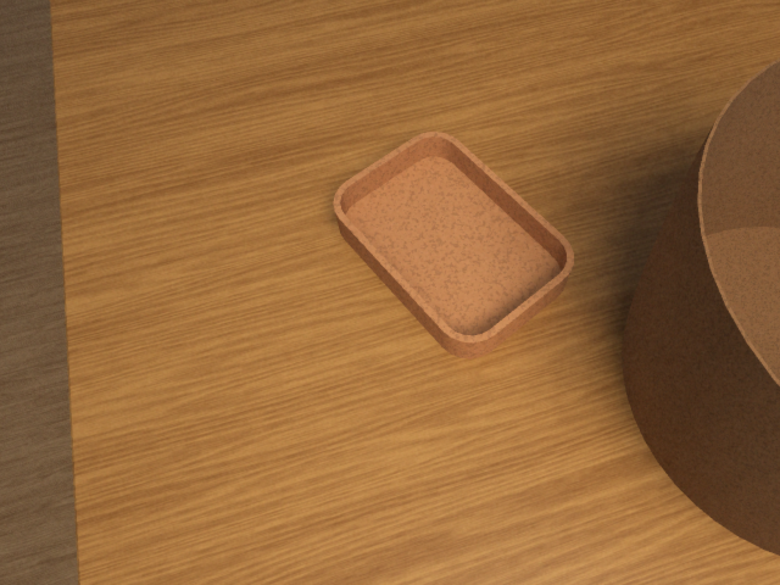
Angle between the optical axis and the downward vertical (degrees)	27 degrees
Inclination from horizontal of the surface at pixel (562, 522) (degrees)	0 degrees
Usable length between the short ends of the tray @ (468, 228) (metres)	0.141 m
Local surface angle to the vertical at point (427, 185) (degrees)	90 degrees
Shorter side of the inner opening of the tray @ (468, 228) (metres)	0.095 m
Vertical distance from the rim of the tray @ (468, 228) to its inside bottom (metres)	0.022 m
